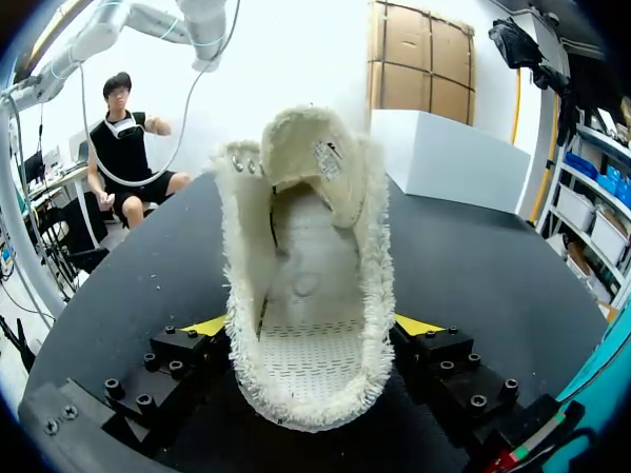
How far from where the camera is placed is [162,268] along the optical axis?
0.16 m

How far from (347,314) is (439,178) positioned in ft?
1.04

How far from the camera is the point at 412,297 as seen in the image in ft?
0.50

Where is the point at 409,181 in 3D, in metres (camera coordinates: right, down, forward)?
(0.154, -0.090, 0.336)

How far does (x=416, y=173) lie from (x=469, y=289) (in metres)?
0.23

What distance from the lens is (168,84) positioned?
1.16m

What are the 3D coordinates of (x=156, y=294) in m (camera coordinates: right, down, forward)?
(-0.122, 0.044, 0.135)

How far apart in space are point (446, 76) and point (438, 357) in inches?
67.80

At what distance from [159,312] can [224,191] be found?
10.1cm

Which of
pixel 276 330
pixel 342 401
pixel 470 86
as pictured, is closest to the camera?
pixel 342 401

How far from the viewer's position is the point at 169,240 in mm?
196

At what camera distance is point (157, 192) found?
1.08 metres

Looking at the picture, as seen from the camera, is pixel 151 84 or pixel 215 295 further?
pixel 151 84

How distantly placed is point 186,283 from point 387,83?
1496mm

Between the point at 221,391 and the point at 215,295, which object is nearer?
the point at 221,391

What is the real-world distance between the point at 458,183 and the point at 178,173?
140.9 cm

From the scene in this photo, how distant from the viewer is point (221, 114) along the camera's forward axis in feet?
4.38

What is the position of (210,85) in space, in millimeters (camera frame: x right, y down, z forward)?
(-764, -1104, 1216)

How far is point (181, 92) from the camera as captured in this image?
1.21 meters

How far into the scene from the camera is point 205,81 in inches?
46.98

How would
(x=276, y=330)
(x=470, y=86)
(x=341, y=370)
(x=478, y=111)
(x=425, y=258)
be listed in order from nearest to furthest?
1. (x=341, y=370)
2. (x=276, y=330)
3. (x=425, y=258)
4. (x=470, y=86)
5. (x=478, y=111)

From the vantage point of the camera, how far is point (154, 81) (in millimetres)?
1126
